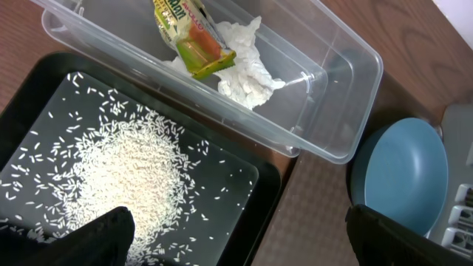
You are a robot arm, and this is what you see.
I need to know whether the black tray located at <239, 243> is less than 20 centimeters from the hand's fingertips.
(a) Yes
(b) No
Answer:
(b)
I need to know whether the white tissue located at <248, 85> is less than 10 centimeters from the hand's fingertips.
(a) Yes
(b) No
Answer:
(b)
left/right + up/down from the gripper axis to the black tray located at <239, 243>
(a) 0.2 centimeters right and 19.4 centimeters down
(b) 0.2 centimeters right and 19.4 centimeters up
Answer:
(a)
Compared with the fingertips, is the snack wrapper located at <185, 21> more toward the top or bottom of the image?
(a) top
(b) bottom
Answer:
(a)
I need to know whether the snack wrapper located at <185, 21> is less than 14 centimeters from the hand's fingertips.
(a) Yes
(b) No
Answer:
(b)
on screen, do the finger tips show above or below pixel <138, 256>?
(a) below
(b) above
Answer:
(b)
